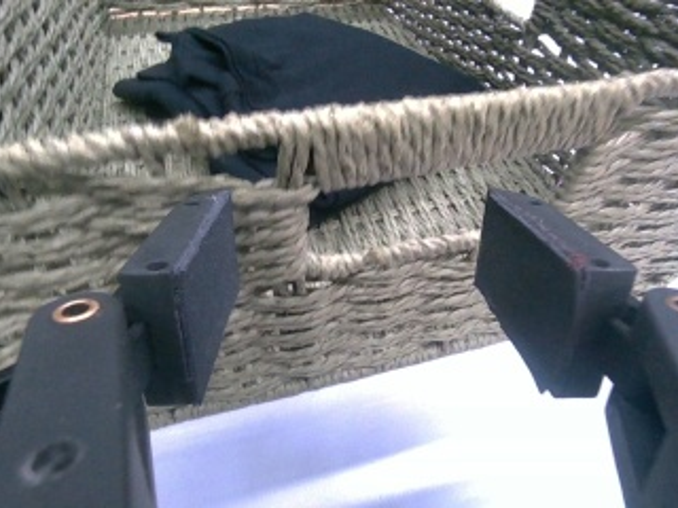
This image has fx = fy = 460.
What's the distance from my viewpoint to the black cloth at (299, 58) (inches)?
=> Close to 11.8 inches.
which is nearer, the basket wall at (395, 128) or pixel (460, 426)
=> Going with the basket wall at (395, 128).
does pixel (395, 79) exceed 5 inches in distance from the camera
Write 1 for yes and 0 for no.
=> 1
Is distance camera to pixel (498, 280) smaller than 6 inches? Write 1 for yes and 0 for no.
=> 1
Distance from pixel (498, 280) to the black cloth at (299, 58) (inches)?
=> Estimated: 9.6 inches.
Looking at this photo, is pixel (265, 288) or pixel (145, 259) farther from where the picture was taken?
=> Probably pixel (265, 288).
Would you say pixel (1, 81) lies more than 5 inches from where the camera is? Write 1 for yes and 0 for no.
=> 1
What distance separates pixel (511, 174) from the camera (inches)?
=> About 10.8 inches.
